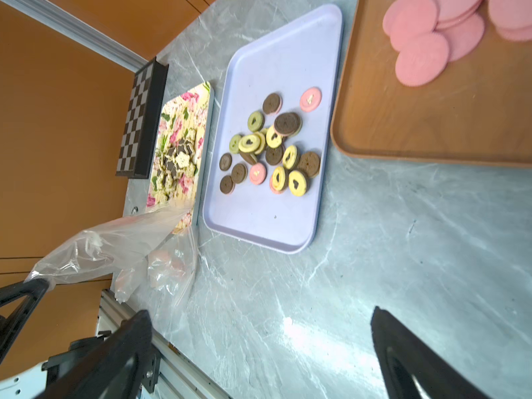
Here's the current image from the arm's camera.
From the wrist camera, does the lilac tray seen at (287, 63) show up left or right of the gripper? My answer: right.
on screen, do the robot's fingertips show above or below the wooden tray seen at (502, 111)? In the frame, the robot's fingertips are below the wooden tray seen at (502, 111).
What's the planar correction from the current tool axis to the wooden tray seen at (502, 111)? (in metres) The gripper should go 0.191 m to the right and 0.064 m up.
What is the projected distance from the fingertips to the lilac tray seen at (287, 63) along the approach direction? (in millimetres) Approx. 326 mm.
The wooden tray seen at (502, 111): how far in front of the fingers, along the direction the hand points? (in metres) 0.126 m from the fingertips.
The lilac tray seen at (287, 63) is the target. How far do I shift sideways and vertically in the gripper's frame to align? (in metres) The sideways and vertical offset from the gripper's axis to the lilac tray seen at (287, 63) is 0.036 m to the right and 0.103 m up.
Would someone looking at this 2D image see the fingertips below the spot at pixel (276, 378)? No.
